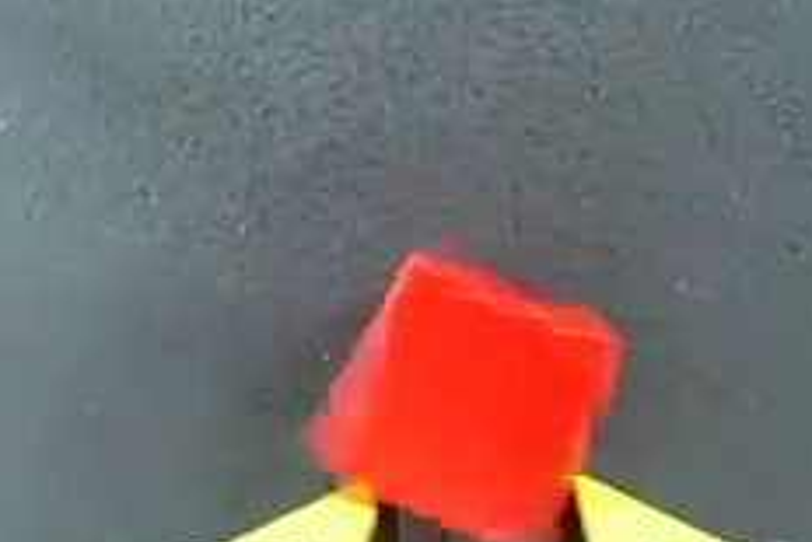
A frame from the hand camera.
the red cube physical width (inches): 1.3
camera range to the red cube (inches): 3.4
